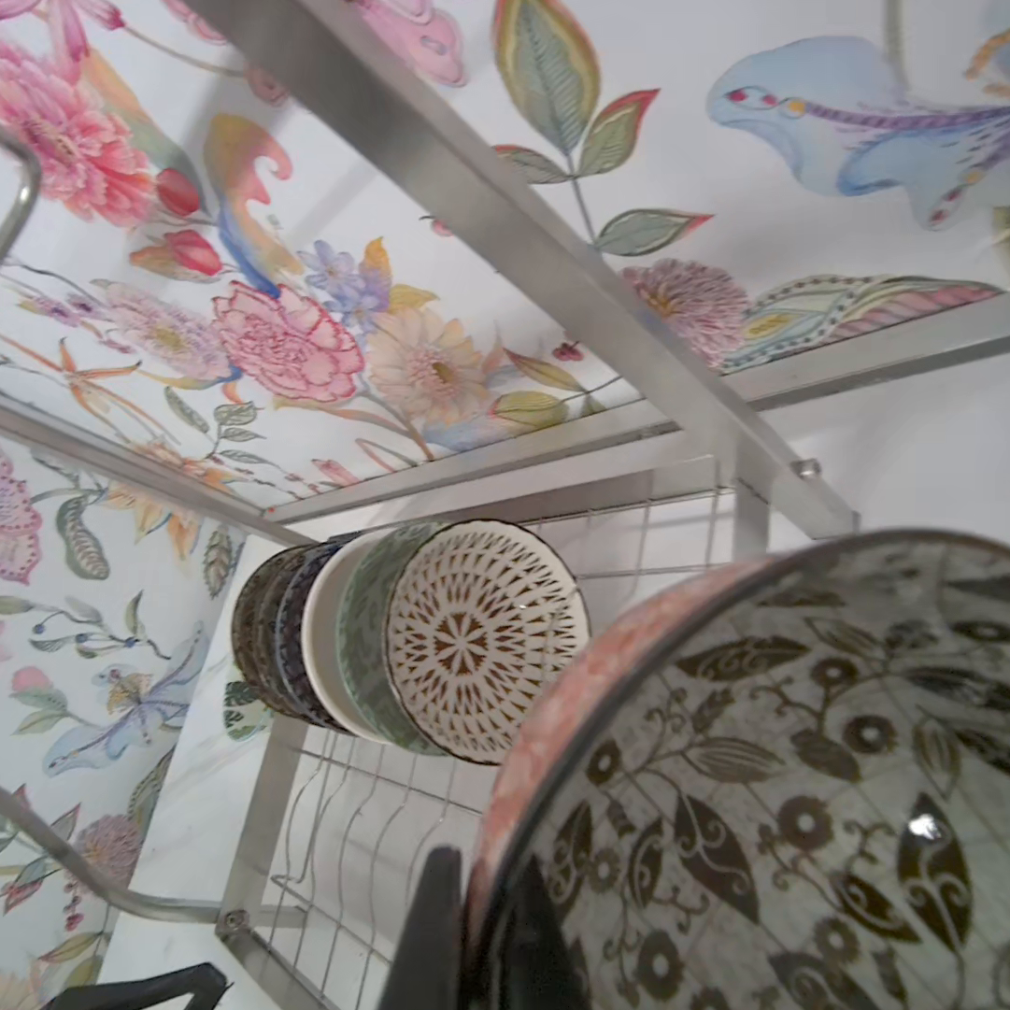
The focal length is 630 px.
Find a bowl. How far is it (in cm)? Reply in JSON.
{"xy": [488, 622], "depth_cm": 31.5}
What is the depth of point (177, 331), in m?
0.538
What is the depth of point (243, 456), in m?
0.757
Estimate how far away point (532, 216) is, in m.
0.157
